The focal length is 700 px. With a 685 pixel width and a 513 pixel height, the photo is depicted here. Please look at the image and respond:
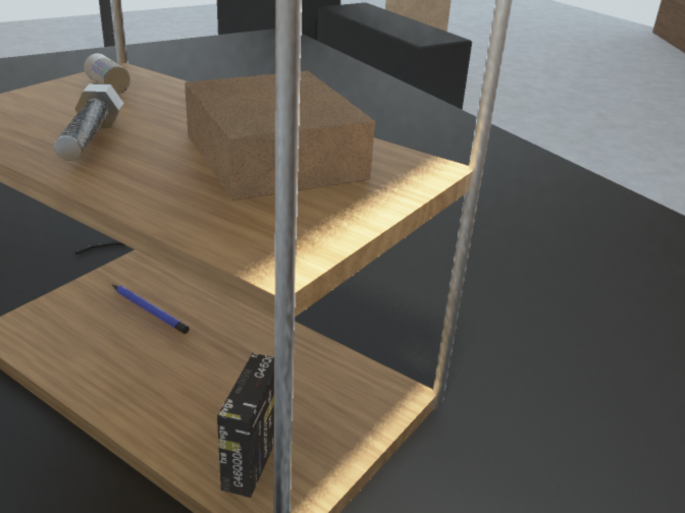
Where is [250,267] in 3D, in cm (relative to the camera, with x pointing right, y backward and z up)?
(-5.3, -40.4, -0.6)

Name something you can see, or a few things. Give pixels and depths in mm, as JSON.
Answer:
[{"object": "battery", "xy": [107, 72], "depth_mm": 631}, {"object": "bolt", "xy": [89, 120], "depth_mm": 526}, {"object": "box", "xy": [248, 133], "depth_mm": 457}]

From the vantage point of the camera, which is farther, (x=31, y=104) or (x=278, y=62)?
(x=31, y=104)

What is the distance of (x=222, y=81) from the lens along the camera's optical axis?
0.547 meters

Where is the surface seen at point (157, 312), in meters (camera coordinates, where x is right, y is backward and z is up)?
(-0.192, -0.724, -0.059)

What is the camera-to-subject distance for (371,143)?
1.632 feet

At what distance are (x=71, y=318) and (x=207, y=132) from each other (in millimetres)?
324

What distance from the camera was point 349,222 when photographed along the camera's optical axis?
1.497 feet

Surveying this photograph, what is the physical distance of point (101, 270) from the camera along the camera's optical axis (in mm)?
801

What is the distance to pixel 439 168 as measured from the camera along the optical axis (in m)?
0.537

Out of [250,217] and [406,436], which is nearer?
[250,217]

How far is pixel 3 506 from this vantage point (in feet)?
1.768

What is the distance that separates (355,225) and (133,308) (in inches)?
14.83

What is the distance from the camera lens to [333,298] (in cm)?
80.7

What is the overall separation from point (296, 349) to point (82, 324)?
223mm

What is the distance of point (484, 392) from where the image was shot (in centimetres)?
68.6

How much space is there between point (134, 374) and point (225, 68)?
1037 millimetres

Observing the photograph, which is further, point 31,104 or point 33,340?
point 33,340
